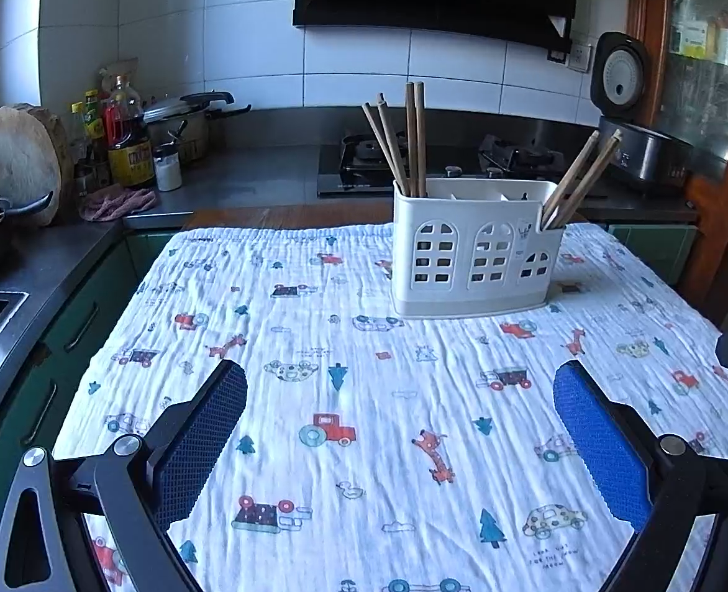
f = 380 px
| camera distance difference the spot at (612, 107) vs the spot at (553, 438) | 67.5 cm |
| camera distance difference the spot at (371, 245) vs the spot at (411, 464) | 28.8 cm |
| distance from the spot at (304, 145) to the spot at (448, 163) | 45.7 cm |
